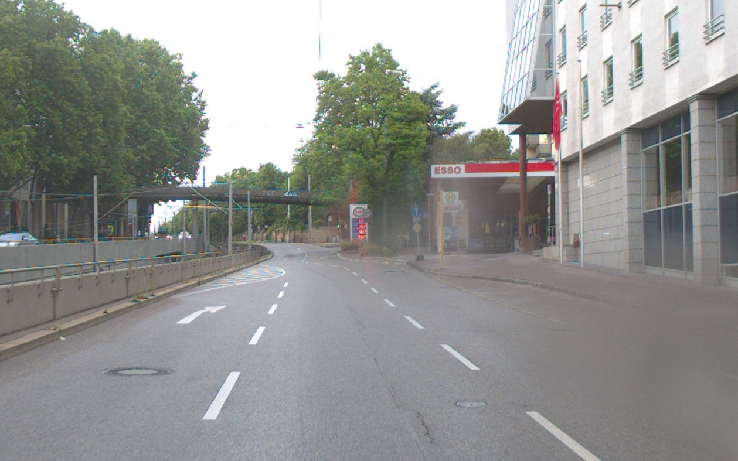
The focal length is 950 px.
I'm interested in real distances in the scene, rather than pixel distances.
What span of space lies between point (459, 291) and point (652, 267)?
765 centimetres

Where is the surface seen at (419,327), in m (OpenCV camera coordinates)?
(0.95, 1.74, 17.83)

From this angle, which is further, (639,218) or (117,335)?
(639,218)

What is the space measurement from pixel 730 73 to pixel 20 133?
5501 centimetres

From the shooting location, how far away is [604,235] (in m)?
38.7

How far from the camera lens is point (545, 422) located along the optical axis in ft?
27.5

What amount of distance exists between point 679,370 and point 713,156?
17.6m

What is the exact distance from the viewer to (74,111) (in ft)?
244

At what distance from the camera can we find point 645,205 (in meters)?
34.2

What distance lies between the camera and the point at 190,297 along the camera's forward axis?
2575cm

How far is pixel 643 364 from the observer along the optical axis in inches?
496

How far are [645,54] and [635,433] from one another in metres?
26.6

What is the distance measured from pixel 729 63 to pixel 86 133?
60.1 meters

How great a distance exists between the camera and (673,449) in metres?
7.32

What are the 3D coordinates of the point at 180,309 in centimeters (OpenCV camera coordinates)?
(-424, 169, 2116)

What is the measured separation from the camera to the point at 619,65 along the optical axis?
115 ft

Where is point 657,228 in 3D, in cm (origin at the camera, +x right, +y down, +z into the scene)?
(1040, -5, 3424)

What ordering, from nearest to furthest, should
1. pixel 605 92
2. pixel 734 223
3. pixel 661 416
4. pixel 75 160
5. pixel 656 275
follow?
pixel 661 416 → pixel 734 223 → pixel 656 275 → pixel 605 92 → pixel 75 160

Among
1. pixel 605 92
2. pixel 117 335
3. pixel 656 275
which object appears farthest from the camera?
pixel 605 92

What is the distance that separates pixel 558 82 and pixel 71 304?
28.3m

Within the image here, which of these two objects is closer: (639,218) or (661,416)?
(661,416)

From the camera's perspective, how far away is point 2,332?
13.6 m

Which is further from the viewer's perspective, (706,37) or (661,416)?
(706,37)
